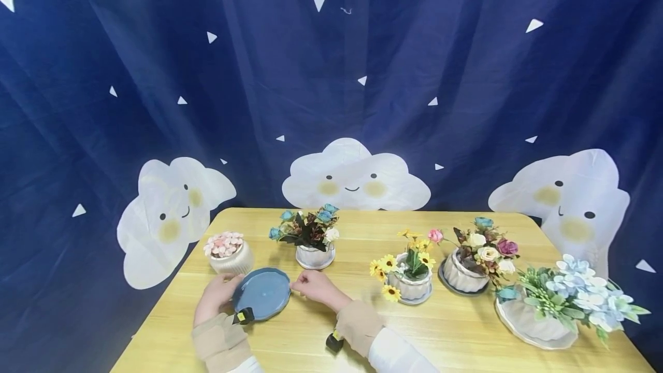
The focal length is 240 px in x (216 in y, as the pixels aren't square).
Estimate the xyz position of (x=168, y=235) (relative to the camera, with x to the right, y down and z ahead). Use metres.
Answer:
(-0.417, 0.138, 0.612)

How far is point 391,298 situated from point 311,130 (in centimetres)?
46.1

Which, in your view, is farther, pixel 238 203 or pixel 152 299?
pixel 238 203

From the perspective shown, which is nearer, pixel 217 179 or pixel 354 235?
pixel 354 235

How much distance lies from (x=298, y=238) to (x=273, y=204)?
0.974ft

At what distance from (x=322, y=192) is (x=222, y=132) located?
344 millimetres

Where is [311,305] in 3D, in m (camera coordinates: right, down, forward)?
(-0.051, 0.300, 0.547)

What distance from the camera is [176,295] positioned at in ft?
1.94

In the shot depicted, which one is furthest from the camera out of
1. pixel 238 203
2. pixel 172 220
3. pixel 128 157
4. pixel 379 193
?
pixel 238 203

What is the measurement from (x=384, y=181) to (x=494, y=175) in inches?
11.71

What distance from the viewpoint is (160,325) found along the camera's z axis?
537 millimetres

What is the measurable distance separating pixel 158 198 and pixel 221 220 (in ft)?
0.81

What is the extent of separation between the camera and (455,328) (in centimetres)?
49.9

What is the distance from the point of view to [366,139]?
0.64 meters

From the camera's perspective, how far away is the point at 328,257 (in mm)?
644

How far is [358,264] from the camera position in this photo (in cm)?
63.4

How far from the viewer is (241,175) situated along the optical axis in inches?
30.11

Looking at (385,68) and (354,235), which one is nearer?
(385,68)

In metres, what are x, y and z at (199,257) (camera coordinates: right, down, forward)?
(-0.379, 0.223, 0.684)

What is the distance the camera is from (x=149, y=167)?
55.8cm

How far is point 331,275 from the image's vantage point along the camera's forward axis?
61.5 centimetres

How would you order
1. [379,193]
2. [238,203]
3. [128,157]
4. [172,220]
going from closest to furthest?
1. [128,157]
2. [172,220]
3. [379,193]
4. [238,203]

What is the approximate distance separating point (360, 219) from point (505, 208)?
0.44m
